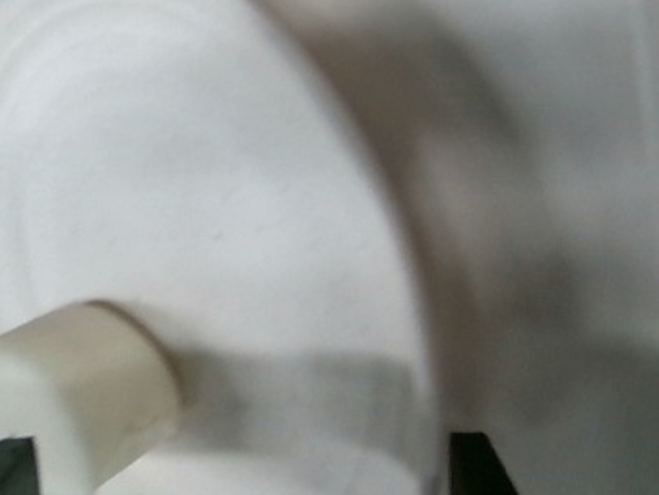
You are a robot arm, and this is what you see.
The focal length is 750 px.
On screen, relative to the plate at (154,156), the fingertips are lower.
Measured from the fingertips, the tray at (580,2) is 0.114 m away.
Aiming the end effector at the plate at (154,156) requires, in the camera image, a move up.
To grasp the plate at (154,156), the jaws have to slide left.
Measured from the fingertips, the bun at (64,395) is 0.047 m away.
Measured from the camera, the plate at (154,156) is 0.195 m away.
